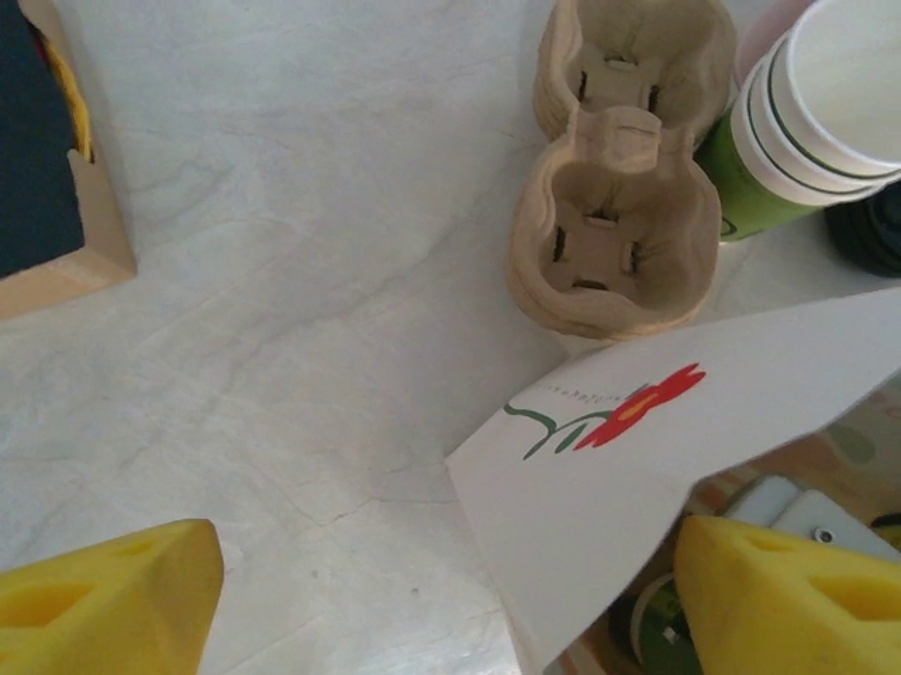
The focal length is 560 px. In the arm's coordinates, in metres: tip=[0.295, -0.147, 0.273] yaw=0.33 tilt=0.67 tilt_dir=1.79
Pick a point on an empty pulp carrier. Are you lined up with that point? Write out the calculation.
Empty pulp carrier: at (613, 238)
Going straight down, the gripper lands at: (409, 482)
Error right in the image: about 0.121 m
Error up in the image: about 0.143 m
Image right, in the arm's axes = (cos(yaw), sin(yaw)) = (cos(0.33), sin(0.33)) = (0.946, 0.324)
Image up, in the arm's axes = (-sin(yaw), cos(yaw)) = (-0.324, 0.946)
Move = error right * image right + error up * image up = 0.121 * (0.946, 0.324) + 0.143 * (-0.324, 0.946) = (0.068, 0.174) m
Target = tip + move = (0.295, -0.147) + (0.068, 0.174) = (0.363, 0.027) m
Distance to move = sqrt(0.068^2 + 0.174^2) = 0.187 m
Lined up (within 0.02 m)? 0.187 >= 0.02, so no
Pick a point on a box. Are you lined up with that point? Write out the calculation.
Box: at (57, 211)
Going straight down, the gripper lands at: (409, 482)
Error right in the image: about -0.192 m
Error up in the image: about 0.146 m
Image right, in the arm's axes = (cos(yaw), sin(yaw)) = (cos(0.33), sin(0.33)) = (0.946, 0.324)
Image up, in the arm's axes = (-sin(yaw), cos(yaw)) = (-0.324, 0.946)
Move = error right * image right + error up * image up = -0.192 * (0.946, 0.324) + 0.146 * (-0.324, 0.946) = (-0.229, 0.076) m
Target = tip + move = (0.295, -0.147) + (-0.229, 0.076) = (0.066, -0.071) m
Distance to move = sqrt((-0.229)^2 + 0.076^2) = 0.241 m
Lined up (within 0.02 m)? 0.241 >= 0.02, so no
